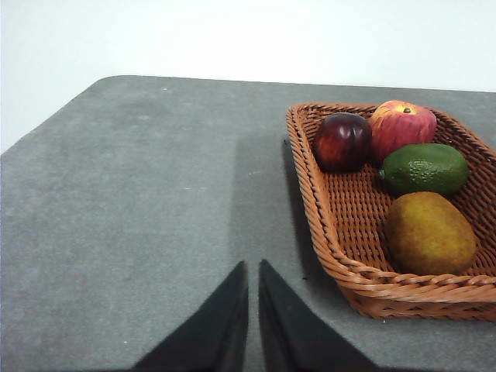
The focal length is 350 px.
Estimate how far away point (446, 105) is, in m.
0.642
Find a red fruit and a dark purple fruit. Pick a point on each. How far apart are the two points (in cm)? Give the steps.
Red fruit: pixel (402, 126), depth ≈ 36.5 cm
Dark purple fruit: pixel (342, 141), depth ≈ 36.5 cm
Offset in the image plane ≈ 6.3 cm
Depth offset = 36.5 − 36.5 = 0.0 cm
Straight-line distance = √(offset in the image plane² + depth offset²) = √(6.3² + 0.0²) = 6.3 cm
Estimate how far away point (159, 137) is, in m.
0.475
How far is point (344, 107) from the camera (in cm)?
43.0
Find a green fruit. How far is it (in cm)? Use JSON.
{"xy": [424, 167], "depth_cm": 32.7}
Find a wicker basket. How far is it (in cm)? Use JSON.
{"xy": [341, 260], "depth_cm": 20.6}
